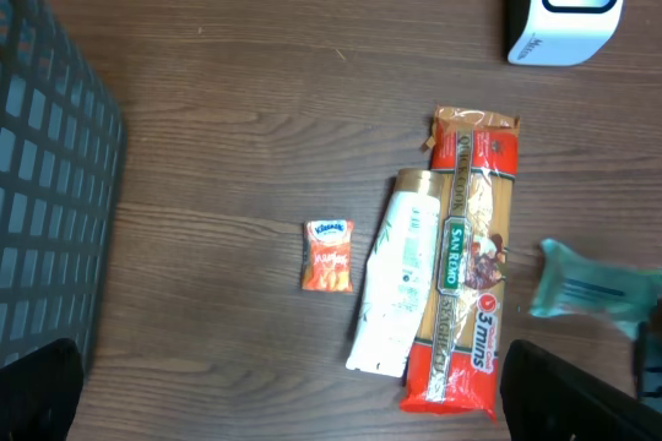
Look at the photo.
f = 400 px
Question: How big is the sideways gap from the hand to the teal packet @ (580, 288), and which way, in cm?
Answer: 29.4 right

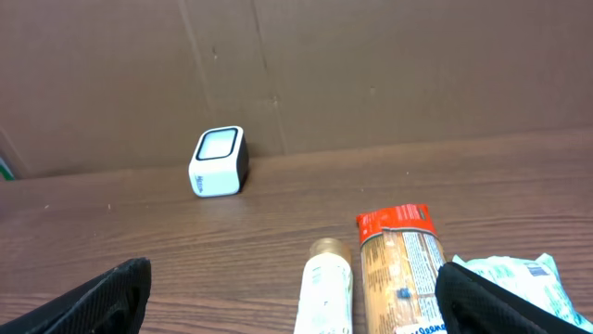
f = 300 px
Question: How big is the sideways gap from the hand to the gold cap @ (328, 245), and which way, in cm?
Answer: 3.4 right

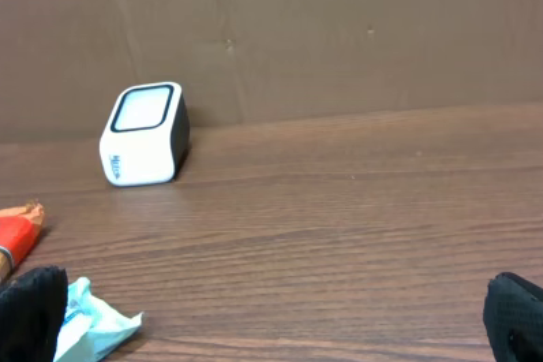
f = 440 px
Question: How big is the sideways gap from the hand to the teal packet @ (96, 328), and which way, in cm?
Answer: 12.4 left

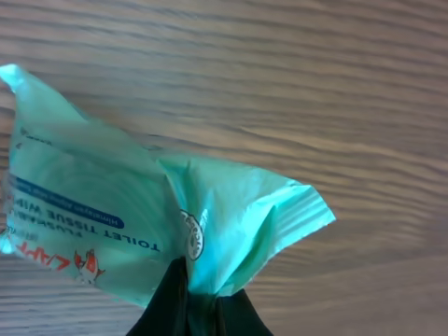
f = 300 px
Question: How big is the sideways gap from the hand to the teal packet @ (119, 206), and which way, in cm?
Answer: 3.6 left

